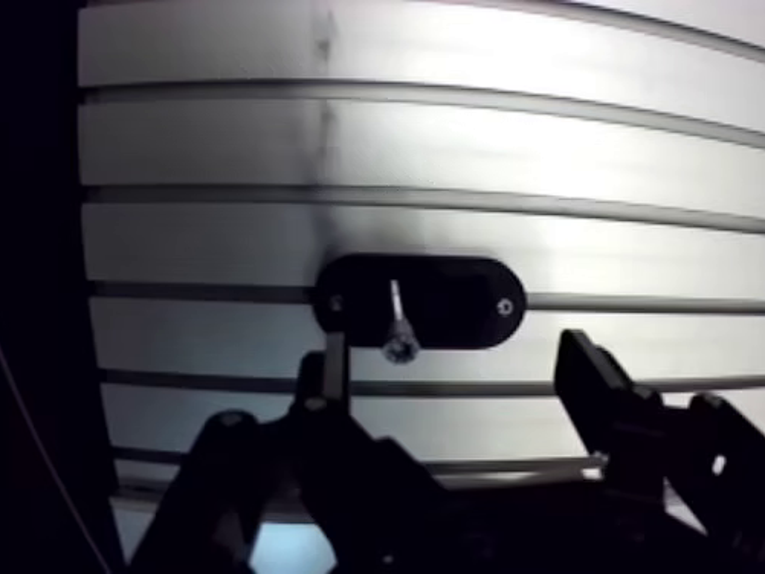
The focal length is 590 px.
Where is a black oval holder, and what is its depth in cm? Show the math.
Location: (461, 290)
Edges: (310, 298), (527, 305)
Size in pixels = √((527 - 310)² + (305 - 298)²) = 217 px
Actual size ≈ 10.6 cm
Depth = focal length × actual size / size in pixels = 590 × 10.6 / 217 = 28.8 cm
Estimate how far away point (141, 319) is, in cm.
29.1
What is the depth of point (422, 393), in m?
0.307
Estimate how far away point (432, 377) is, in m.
0.301
